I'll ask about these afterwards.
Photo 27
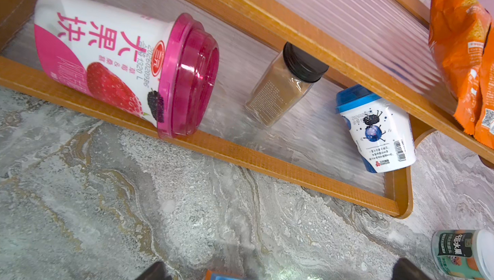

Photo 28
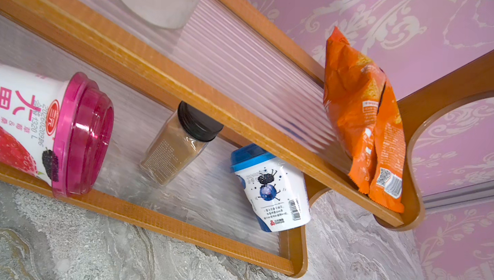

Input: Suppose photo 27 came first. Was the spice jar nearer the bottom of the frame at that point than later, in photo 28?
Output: no
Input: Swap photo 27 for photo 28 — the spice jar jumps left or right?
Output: left
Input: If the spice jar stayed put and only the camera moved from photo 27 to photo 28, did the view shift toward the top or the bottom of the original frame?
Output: the top
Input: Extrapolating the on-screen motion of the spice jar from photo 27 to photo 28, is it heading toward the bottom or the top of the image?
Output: the bottom
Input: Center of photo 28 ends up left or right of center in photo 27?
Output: right
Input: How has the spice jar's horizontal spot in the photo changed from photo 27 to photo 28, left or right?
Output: left
